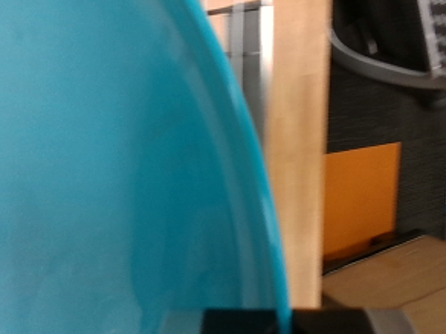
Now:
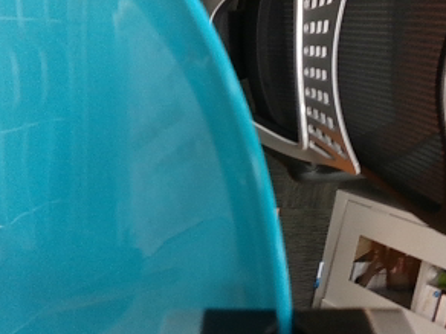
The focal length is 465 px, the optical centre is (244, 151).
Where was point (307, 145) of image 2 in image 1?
[438, 73]
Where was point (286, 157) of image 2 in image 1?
[415, 89]
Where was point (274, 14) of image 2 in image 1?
out of view
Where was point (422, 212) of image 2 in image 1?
out of view
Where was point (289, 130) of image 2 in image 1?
[414, 62]
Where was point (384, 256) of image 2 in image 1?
out of view
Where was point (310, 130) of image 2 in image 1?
[442, 56]
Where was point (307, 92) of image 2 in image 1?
[435, 19]
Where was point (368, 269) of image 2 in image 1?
out of view
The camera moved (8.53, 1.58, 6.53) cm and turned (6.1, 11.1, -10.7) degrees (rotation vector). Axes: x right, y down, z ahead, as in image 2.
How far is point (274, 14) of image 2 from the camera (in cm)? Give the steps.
In image 1: out of view, so can't triangulate
Depth by eye ≈ 95.6 cm
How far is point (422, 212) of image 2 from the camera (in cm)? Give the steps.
In image 1: out of view, so can't triangulate
Depth by eye ≈ 71.6 cm
